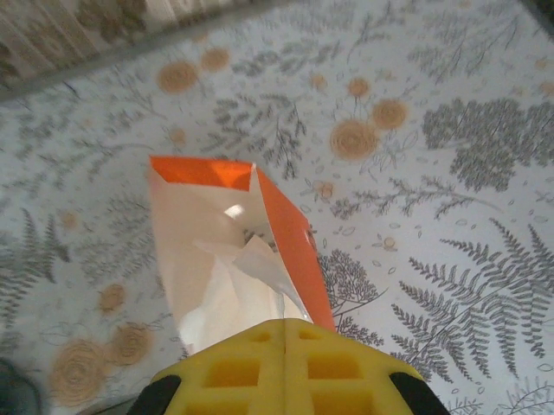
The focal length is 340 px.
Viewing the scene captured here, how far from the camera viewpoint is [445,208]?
26.7cm

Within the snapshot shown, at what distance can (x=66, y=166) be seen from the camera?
0.305m

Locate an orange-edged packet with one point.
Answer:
[293, 230]

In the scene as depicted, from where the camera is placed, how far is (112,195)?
0.292 m

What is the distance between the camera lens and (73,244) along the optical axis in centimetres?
28.0

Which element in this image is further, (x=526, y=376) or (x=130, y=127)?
(x=130, y=127)

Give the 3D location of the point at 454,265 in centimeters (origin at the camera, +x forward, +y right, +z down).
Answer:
(25.3, 13.2, 4.4)

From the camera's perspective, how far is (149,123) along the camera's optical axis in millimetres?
314

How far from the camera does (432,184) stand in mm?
275

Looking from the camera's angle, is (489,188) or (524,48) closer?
(489,188)

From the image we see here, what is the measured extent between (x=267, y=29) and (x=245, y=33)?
0.073 ft

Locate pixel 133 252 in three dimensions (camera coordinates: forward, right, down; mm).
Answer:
(274, -119, 37)

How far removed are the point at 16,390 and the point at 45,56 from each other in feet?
1.025

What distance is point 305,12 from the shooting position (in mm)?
345

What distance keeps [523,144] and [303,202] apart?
0.191 metres

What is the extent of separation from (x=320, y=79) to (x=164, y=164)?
0.714 feet

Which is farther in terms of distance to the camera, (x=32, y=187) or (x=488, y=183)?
(x=32, y=187)

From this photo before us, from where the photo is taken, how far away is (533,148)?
10.98 inches
